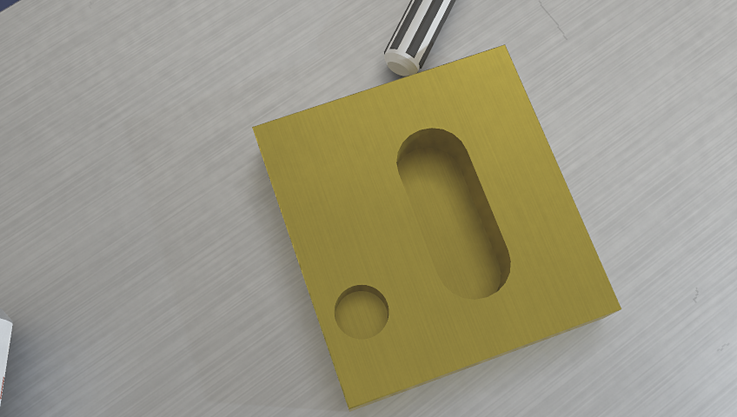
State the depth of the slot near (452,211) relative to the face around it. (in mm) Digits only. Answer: 25
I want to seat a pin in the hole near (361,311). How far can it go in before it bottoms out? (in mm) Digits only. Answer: 15
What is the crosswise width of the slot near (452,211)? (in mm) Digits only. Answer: 32
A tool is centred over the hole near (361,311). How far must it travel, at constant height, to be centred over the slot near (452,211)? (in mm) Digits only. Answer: 58
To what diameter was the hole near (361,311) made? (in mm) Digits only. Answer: 23
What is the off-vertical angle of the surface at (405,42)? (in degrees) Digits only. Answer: 83
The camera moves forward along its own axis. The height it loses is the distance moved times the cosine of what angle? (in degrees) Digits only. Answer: 16
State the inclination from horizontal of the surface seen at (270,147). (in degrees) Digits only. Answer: 0
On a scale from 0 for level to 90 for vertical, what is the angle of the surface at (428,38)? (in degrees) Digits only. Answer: 53
